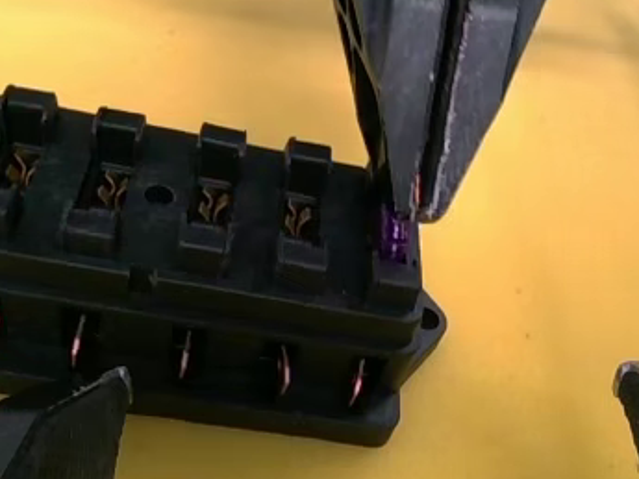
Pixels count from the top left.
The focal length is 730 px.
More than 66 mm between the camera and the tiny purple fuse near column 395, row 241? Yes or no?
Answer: Yes
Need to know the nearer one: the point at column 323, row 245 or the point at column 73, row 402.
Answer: The point at column 73, row 402
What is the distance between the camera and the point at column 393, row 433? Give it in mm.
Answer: 123 mm
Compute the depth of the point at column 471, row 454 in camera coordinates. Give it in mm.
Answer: 122 mm
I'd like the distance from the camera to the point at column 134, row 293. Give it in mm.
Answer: 110 mm
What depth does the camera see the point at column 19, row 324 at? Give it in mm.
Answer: 113 mm
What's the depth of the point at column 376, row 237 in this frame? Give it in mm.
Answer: 115 mm
